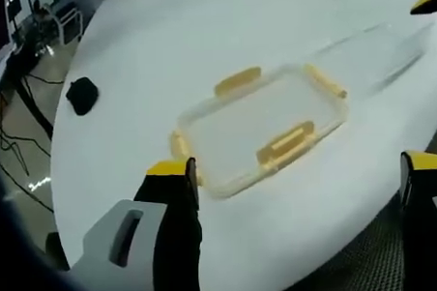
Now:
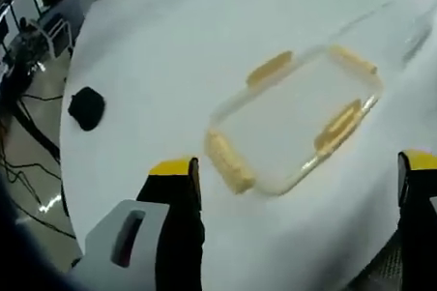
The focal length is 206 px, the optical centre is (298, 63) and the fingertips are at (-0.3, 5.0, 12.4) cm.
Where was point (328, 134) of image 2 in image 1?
[271, 151]
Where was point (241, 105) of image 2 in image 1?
[208, 112]
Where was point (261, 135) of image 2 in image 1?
[218, 142]
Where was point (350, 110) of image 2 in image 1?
[298, 131]
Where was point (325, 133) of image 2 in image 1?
[268, 149]
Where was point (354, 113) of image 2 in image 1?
[304, 135]
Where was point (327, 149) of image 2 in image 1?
[272, 164]
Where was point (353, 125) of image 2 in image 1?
[304, 146]
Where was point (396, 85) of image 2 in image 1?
[364, 111]
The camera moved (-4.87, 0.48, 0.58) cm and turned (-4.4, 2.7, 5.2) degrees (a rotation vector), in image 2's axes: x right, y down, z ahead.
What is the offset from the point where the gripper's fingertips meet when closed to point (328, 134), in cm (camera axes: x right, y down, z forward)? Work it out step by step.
In image 1: (271, 151)
Lens distortion: small
Corrected for the turn = (271, 151) rotated by (4.4, -2.7, -5.2) degrees = (269, 136)
Shift in x = 269 - 328 = -59 px
Pixels from centre = 269 - 298 = -29 px
Depth = (focal length · move right - pixels from centre · move ahead) / shift = (206 · (-4.87) - (-29) · 0.58) / (-59) = (-1003.22 - (-16.82)) / (-59) = -986.4 / (-59) = 16.7 cm
Right of the camera ≈ 2.6 cm
Down from the camera ≈ 6.1 cm
From the fingertips = (right, down, depth) - fingertips = (2.6, 6.1, 16.7) - (-0.3, 5.0, 12.4) = (2.9, 1.1, 4.3) cm
Between the fingers? no
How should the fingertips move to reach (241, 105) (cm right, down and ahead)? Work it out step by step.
In image 1: (208, 112)
Lens distortion: too large to triangulate
Estimated depth ≈ 21.6 cm
Right of the camera ≈ -6.2 cm
Down from the camera ≈ 4.6 cm
From the fingertips = (right, down, depth) - fingertips = (-6.2, 4.6, 21.6) - (-0.3, 5.0, 12.4) = (-5.9, -0.4, 9.2) cm
Between the fingers? no
